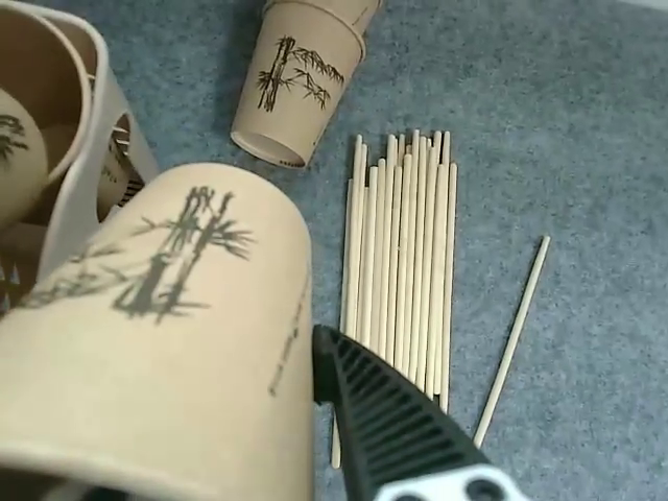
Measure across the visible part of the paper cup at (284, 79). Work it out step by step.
Real span ≈ 6.1 cm
Opposite edges: (252, 62), (336, 106)
Span in the image = √((336 − 252)² + (106 − 62)²) = 95 px
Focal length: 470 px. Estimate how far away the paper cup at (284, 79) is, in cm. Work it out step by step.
Distance = focal length × real span ÷ span in the image = 470 × 6.1 ÷ 95 = 30.2 cm
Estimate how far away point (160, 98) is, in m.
0.34
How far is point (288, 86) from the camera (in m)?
0.30
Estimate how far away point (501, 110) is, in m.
0.38
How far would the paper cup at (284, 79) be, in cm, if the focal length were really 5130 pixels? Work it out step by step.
Distance = focal length × real span ÷ span in the image = 5130 × 6.1 ÷ 95 = 329.4 cm
